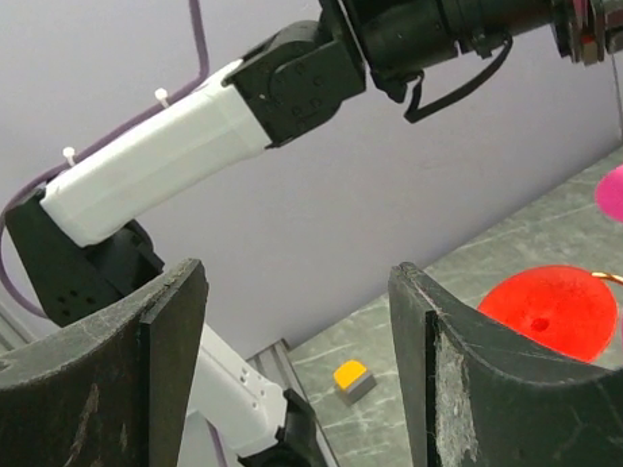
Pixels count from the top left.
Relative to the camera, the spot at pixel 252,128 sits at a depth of 35 cm.
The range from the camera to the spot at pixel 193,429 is 81 cm.
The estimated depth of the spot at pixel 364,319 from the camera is 85 cm.
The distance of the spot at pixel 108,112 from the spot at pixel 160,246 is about 20 cm.
